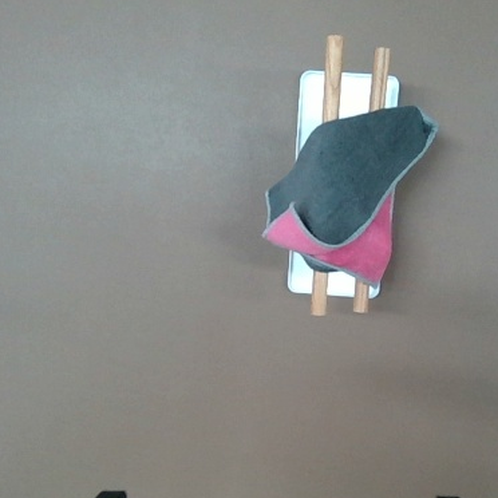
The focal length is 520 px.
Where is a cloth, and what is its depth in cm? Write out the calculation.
Location: (329, 206)
Edge pixels: (312, 267), (370, 113)
Size in pixels = sqrt((370 - 312)^2 + (267 - 113)^2) = 165 px
Real size: about 14.6 cm
Depth = focal length * real size / size in pixels = 520 * 14.6 / 165 = 46.0 cm
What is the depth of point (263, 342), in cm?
62.9
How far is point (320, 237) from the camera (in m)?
0.466
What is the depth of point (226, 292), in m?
0.617
